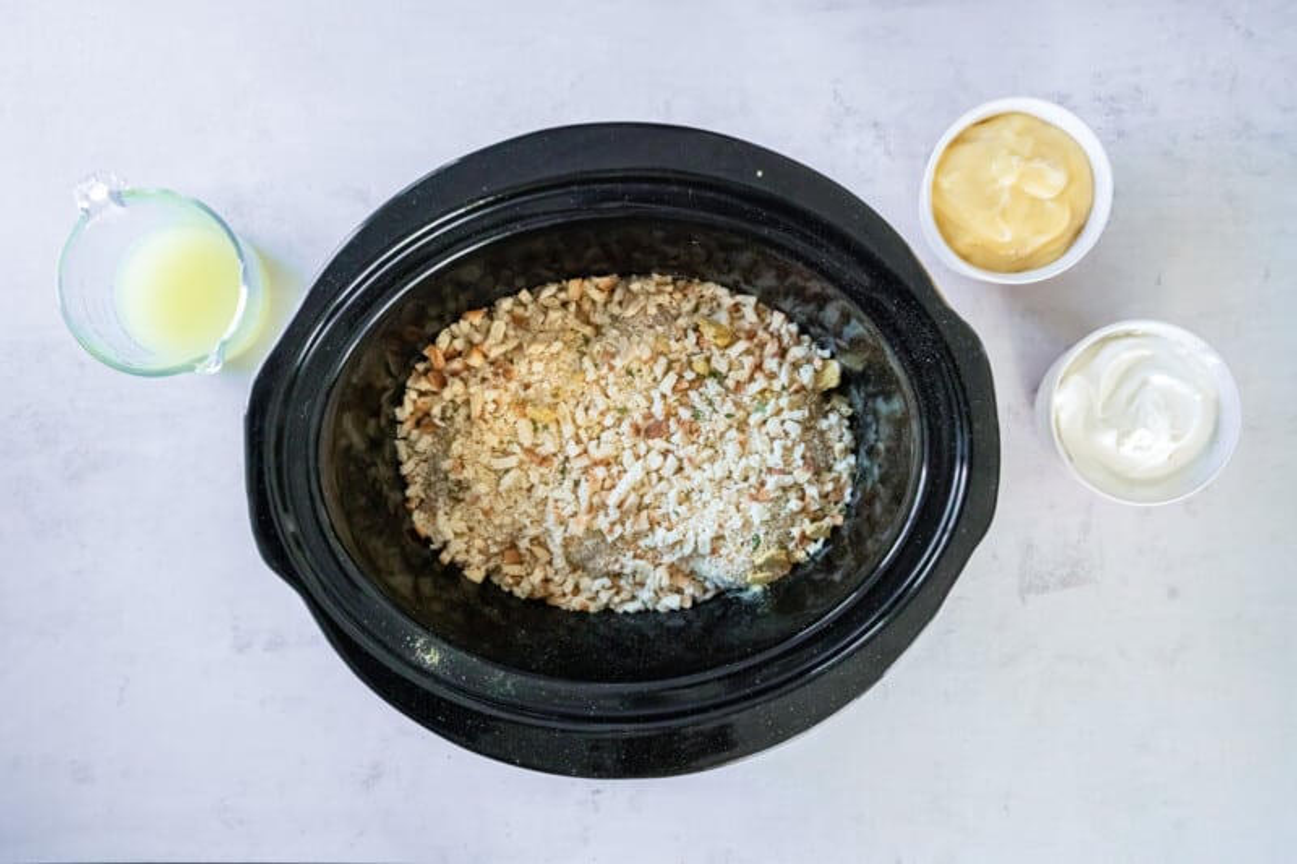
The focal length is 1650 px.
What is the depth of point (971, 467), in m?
0.69
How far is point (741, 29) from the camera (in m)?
0.80
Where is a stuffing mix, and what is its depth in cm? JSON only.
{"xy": [626, 444], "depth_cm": 75.8}
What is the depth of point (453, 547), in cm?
77.0
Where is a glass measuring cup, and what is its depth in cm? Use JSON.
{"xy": [158, 281], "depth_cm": 77.5}
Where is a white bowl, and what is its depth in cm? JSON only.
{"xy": [1179, 479], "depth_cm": 76.8}
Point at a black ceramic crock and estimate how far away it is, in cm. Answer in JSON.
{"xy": [623, 655], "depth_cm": 74.6}
